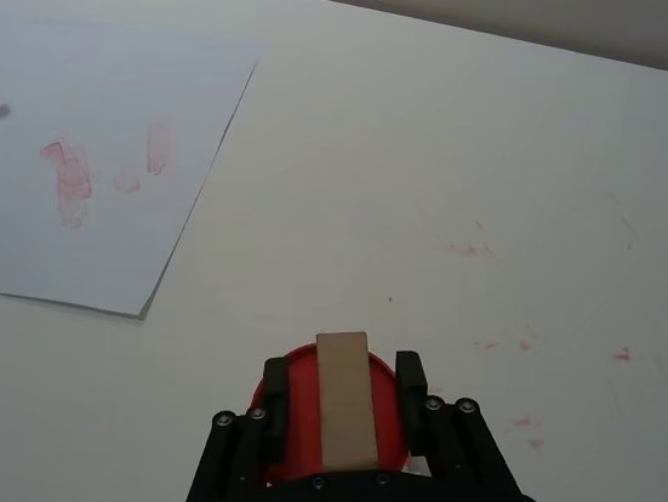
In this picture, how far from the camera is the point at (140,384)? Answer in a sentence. In this image, the depth of the point at (140,384) is roughly 0.202 m.
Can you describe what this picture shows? A black gripper is positioned around a wooden block over a round red object on a white table, with a sheet of paper bearing faint red marks nearby.
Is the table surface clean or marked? It is marked with several small reddish smudges.
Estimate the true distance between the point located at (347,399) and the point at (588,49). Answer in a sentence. The distance of the point located at (347,399) from the point at (588,49) is about 0.304 m.
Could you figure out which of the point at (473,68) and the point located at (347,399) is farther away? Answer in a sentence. In terms of distance to the camera, between the point at (473,68) and the point located at (347,399) the larger belongs to the point at (473,68).
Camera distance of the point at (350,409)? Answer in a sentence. The depth at the point at (350,409) is 0.151 m.
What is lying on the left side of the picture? A white sheet of paper
